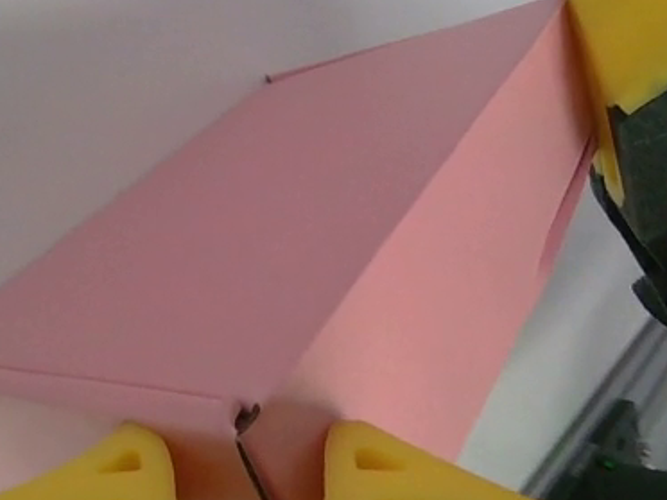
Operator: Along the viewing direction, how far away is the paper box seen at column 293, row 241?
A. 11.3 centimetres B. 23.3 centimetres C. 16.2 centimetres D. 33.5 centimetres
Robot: A
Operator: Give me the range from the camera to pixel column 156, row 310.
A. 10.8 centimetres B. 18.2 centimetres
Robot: A
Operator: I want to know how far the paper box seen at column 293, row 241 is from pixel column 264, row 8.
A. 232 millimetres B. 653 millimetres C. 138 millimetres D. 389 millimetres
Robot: C
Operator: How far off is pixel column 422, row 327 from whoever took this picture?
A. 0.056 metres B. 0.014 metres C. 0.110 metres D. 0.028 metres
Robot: C
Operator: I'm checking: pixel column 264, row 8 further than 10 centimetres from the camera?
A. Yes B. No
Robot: A
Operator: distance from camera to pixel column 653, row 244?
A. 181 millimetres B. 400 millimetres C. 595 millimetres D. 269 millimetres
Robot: A
